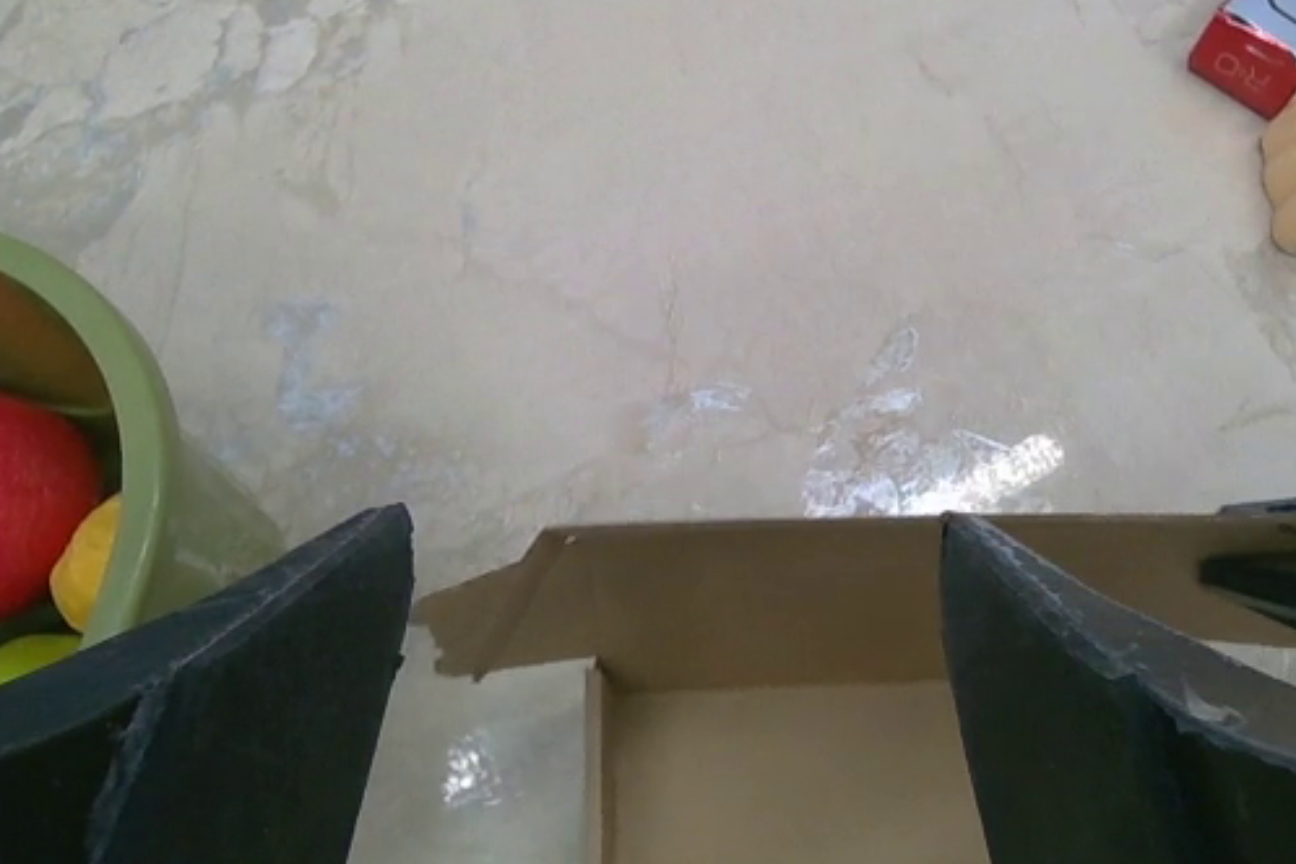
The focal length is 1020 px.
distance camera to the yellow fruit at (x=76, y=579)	11.4 in
